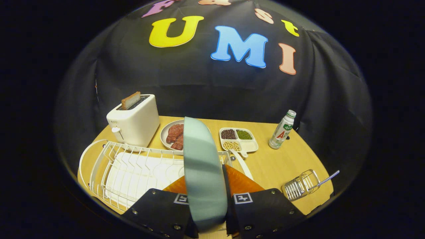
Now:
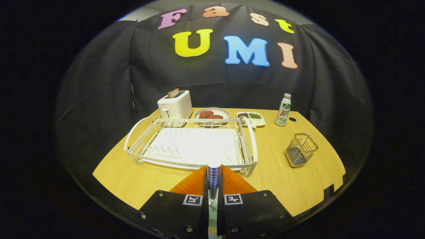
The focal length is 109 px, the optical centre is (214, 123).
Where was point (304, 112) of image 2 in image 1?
hidden
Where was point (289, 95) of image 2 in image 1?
[293, 114]
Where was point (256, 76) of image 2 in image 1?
[247, 78]
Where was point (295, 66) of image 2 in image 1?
[294, 72]
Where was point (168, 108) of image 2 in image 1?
[119, 128]
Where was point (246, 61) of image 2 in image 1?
[238, 59]
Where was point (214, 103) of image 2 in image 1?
[190, 111]
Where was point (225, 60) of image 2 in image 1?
[211, 55]
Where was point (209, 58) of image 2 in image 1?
[190, 51]
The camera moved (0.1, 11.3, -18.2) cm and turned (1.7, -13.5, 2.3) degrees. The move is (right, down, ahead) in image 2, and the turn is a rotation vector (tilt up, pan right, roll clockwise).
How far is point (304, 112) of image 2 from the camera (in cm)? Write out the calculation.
In image 1: hidden, so can't triangulate
Depth by eye ~ 83.1 cm
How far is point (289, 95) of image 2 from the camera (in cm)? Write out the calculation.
In image 1: (293, 114)
Lens distortion: too large to triangulate
Depth by eye ~ 44.2 cm
